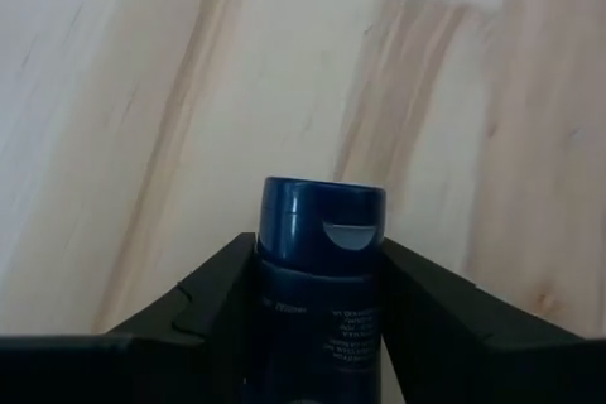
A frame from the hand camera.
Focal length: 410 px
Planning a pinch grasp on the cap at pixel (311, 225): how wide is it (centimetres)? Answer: 1.9 centimetres.
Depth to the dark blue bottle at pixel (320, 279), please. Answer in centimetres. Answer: 8.2 centimetres.
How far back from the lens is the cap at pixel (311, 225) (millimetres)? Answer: 84 millimetres.
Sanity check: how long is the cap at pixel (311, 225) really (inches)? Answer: 1.1 inches.
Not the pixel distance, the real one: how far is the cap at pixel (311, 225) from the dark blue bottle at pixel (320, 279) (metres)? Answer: 0.011 metres.
